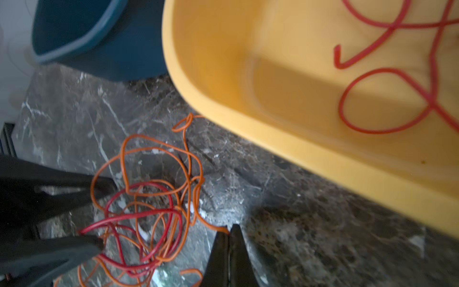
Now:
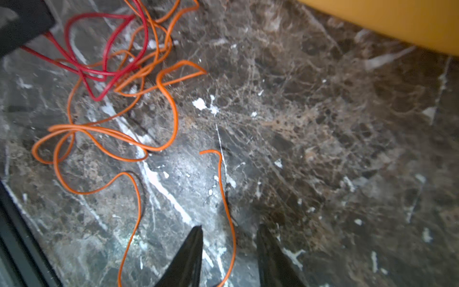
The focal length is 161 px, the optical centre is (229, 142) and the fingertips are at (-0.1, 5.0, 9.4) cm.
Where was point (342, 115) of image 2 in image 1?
[322, 234]
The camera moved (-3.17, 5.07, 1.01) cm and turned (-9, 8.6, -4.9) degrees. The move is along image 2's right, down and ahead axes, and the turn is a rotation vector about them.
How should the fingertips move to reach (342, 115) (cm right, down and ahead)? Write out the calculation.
Same point in image 1: (322, 234)
Lens distortion: small, but non-square pixels can throw off triangulation
Depth ≈ 9.2 cm
Right of the camera = (x - centre x) * depth / focal length = (342 - 229) * 9.2 / 161 = 6.5 cm
Down from the camera = (y - centre y) * depth / focal length = (115 - 142) * 9.2 / 161 = -1.5 cm
Offset = (right, down, depth) - fingertips = (6.5, -1.5, 9.2) - (-0.1, 5.0, 9.4) = (6.6, -6.5, -0.2) cm
Is that point where the fingertips would close? no
